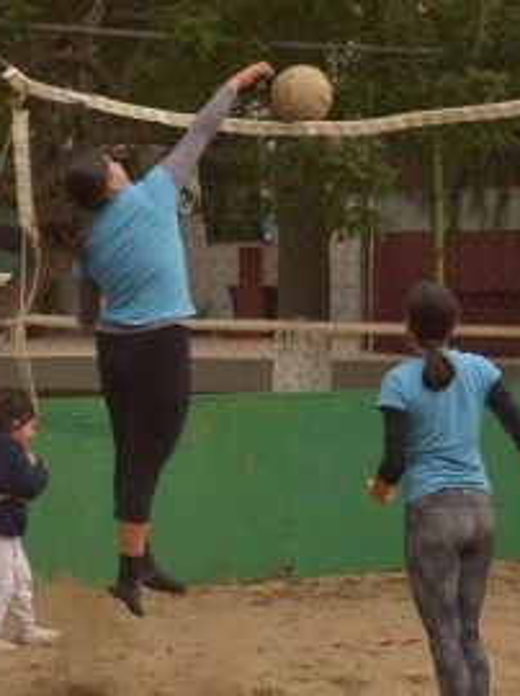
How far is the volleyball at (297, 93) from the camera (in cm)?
948.4
